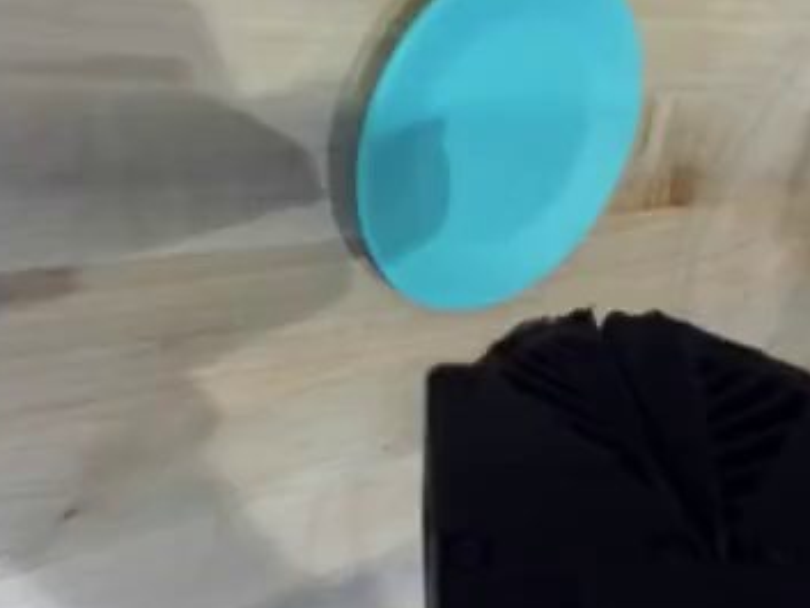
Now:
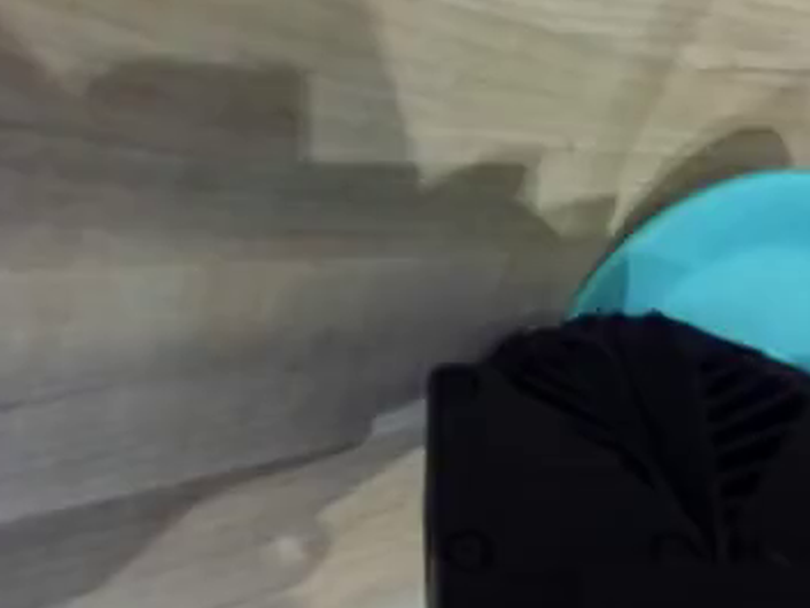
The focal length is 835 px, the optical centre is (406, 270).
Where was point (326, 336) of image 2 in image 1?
[84, 153]
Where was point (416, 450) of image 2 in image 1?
[225, 279]
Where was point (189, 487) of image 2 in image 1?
out of view
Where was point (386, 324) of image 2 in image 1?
[147, 147]
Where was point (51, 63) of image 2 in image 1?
out of view
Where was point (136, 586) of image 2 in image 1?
out of view
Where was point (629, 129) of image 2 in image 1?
out of view
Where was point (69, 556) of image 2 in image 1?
out of view
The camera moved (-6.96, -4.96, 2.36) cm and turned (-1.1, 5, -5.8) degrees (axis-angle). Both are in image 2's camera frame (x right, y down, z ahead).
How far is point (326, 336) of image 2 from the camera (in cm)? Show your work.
In image 1: (84, 153)
Lens distortion: small
Without the rotation = (84, 153) rotated by (1.1, -5, 5.8) degrees = (11, 95)
Parallax in x = 11 - 326 = -315 px
Pixels from centre = 11 - 406 = -395 px
Depth = (focal length * move right - pixels from centre * move ahead) / parallax = (835 * (-6.96) - (-395) * 2.36) / (-315) = (-5811.6 - (-932.2)) / (-315) = -4879.4 / (-315) = 15.5 cm
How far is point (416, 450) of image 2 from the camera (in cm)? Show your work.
In image 1: (225, 279)
Lens distortion: small
Without the rotation = (225, 279) rotated by (1.1, -5, 5.8) degrees = (148, 240)
Parallax in x = 148 - 416 = -268 px
Pixels from centre = 148 - 406 = -258 px
Depth = (focal length * move right - pixels from centre * move ahead) / parallax = (835 * (-6.96) - (-258) * 2.36) / (-268) = (-5811.6 - (-608.88)) / (-268) = -5202.72 / (-268) = 19.4 cm
